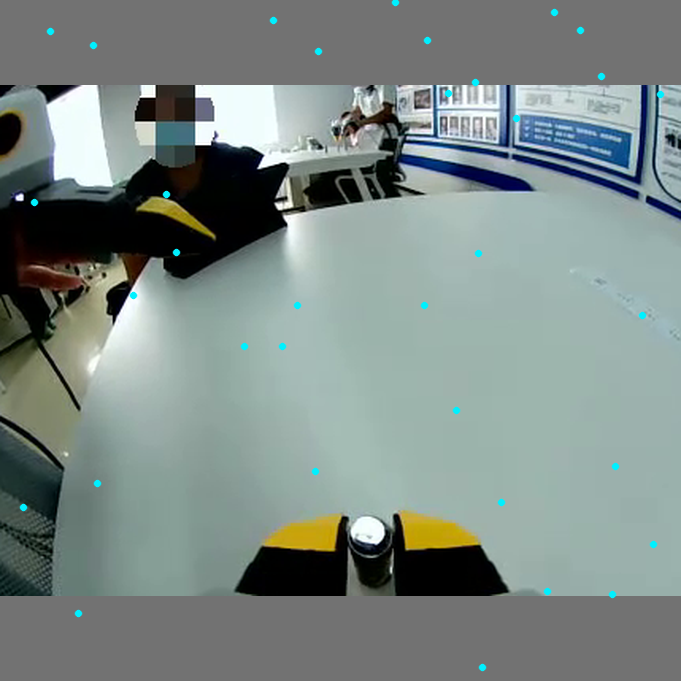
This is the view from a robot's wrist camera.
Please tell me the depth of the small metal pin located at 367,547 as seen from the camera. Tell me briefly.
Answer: About 8.8 centimeters.
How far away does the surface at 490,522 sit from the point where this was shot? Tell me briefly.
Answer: That's 13.9 centimeters.
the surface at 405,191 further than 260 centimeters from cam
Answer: yes
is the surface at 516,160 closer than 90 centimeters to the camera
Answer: no
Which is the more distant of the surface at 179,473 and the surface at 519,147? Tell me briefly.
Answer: The surface at 519,147 lies farther out.
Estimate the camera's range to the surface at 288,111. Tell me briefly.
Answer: It's about 353.4 centimeters away.
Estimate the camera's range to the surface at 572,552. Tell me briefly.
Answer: Depth: 11.2 centimeters.
